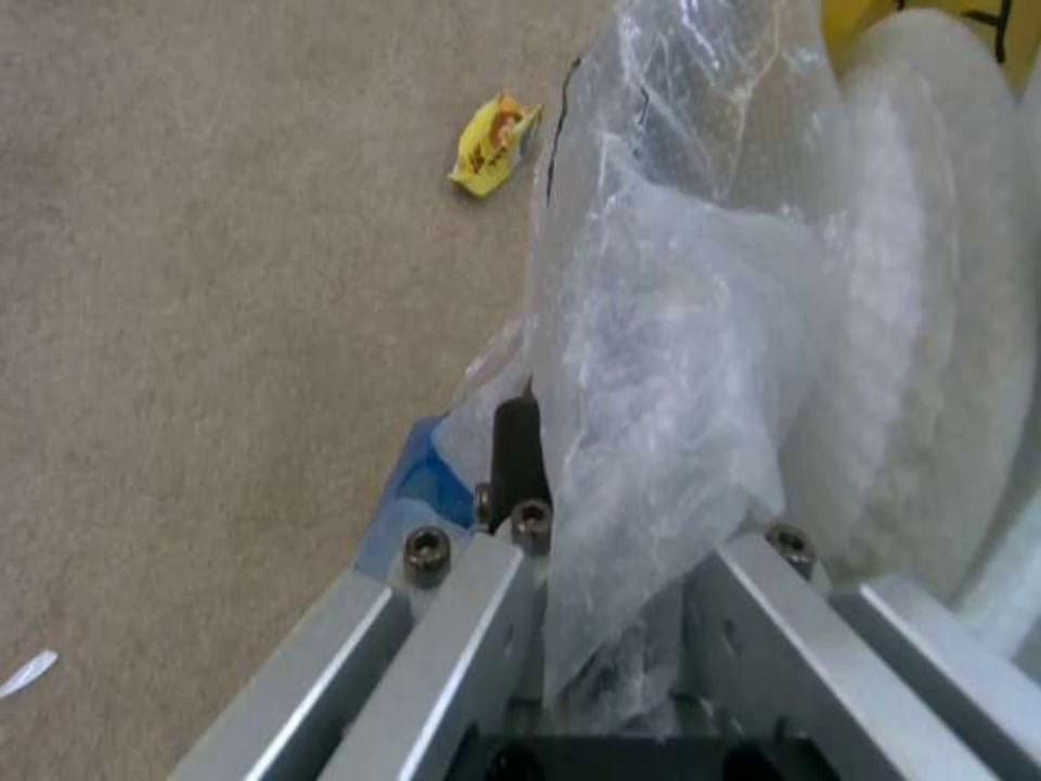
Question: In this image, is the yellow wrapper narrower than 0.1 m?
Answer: Yes.

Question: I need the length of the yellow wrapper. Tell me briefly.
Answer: About 0.089 m.

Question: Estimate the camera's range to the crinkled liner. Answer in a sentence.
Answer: That's 0.096 m.

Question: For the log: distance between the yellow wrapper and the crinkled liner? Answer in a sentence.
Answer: My estimate is 0.410 m.

